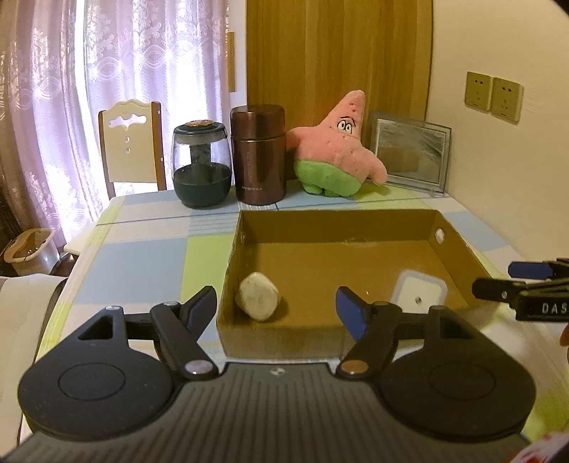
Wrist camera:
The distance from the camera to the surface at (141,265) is 374 millimeters.
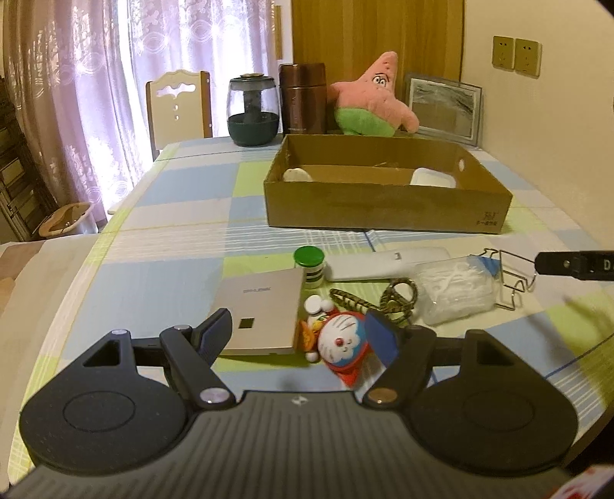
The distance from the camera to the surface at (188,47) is 1137 millimeters.
